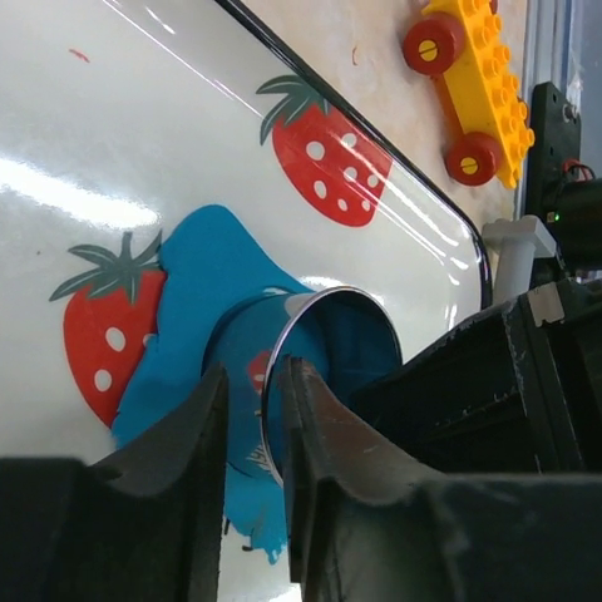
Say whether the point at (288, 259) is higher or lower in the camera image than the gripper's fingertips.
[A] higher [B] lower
[A] higher
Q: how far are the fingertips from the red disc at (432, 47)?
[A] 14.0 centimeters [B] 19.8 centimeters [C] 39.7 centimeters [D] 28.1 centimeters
[B] 19.8 centimeters
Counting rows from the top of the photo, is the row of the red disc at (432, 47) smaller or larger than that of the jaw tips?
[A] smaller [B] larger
[A] smaller
